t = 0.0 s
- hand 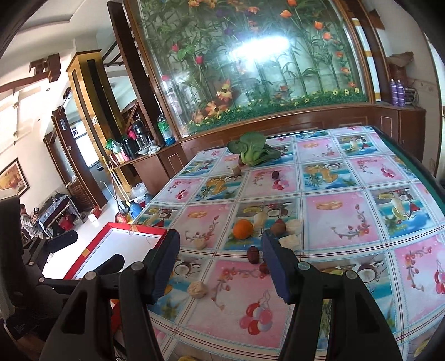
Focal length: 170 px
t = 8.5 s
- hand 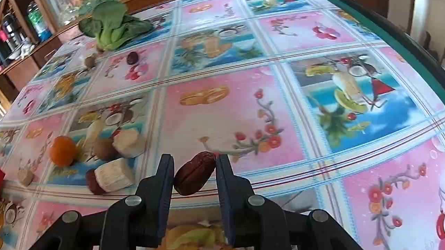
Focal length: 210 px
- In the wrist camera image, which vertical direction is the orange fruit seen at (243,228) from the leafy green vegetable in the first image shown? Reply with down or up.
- down
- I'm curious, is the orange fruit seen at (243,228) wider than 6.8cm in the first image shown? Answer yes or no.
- no
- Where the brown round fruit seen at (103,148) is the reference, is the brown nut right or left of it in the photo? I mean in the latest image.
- right
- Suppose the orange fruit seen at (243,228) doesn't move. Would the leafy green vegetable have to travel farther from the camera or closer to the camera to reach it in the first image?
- closer
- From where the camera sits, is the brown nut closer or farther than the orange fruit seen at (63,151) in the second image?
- closer
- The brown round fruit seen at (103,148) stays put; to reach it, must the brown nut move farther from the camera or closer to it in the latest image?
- farther
